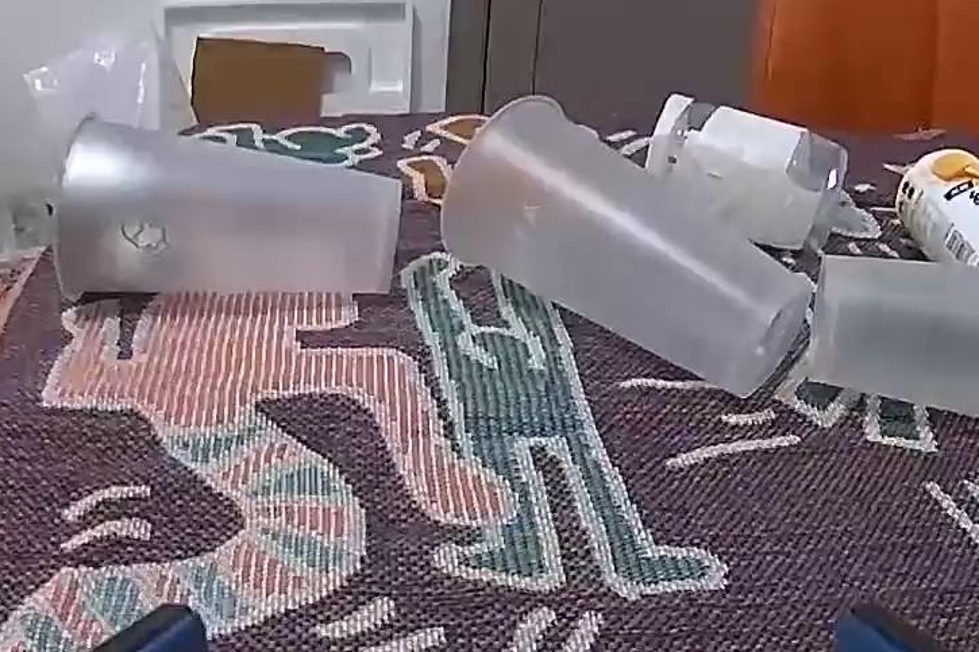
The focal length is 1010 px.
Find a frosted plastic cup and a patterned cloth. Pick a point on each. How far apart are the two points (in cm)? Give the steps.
Frosted plastic cup: pixel (547, 208), depth: about 41.6 cm
Patterned cloth: pixel (517, 593), depth: about 30.3 cm
Difference in the image plane: about 13.6 cm
Depth difference = 41.6 - 30.3 = 11.3 cm
Distance = sqrt(difference in the image plane^2 + depth difference^2) = sqrt(13.6^2 + 11.3^2) = 17.7 cm
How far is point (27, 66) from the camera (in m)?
1.60
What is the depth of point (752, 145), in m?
0.49
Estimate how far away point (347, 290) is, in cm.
43.6
